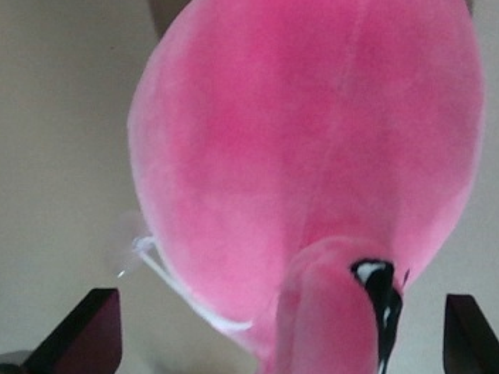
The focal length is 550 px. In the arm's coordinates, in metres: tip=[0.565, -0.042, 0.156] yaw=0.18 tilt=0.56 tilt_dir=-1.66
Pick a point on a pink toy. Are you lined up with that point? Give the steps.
Pink toy: pixel (305, 121)
Spot straight below the gripper: (283, 326)
Offset right in the image ≈ 0.003 m
Offset up in the image ≈ 0.051 m
Image right, in the arm's axes = (cos(yaw), sin(yaw)) = (cos(0.18), sin(0.18)) = (0.984, 0.179)
Image up, in the arm's axes = (-sin(yaw), cos(yaw)) = (-0.179, 0.984)
Move = offset right · image right + offset up · image up = 0.003 · (0.984, 0.179) + 0.051 · (-0.179, 0.984) = (-0.006, 0.051) m
Goal = tip + move = (0.565, -0.042) + (-0.006, 0.051) = (0.559, 0.009) m
Length of the move = √((-0.006)² + 0.051²) = 0.051 m
Lined up (within 0.02 m)? 0.051 ≥ 0.02, so no
